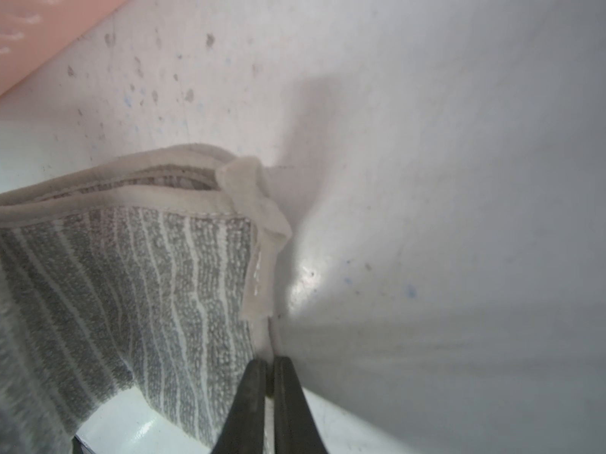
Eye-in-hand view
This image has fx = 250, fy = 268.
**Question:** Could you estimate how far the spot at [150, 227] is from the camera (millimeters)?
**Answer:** 89 millimeters

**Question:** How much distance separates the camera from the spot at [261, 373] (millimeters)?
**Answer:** 84 millimeters

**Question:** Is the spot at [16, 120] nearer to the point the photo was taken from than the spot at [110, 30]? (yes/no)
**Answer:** no

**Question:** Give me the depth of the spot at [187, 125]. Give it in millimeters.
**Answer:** 82 millimeters

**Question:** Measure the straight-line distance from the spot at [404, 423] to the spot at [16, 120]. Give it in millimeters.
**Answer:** 227 millimeters

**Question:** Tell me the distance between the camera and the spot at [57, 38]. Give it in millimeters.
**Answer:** 82 millimeters

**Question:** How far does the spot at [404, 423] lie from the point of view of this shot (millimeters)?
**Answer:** 82 millimeters

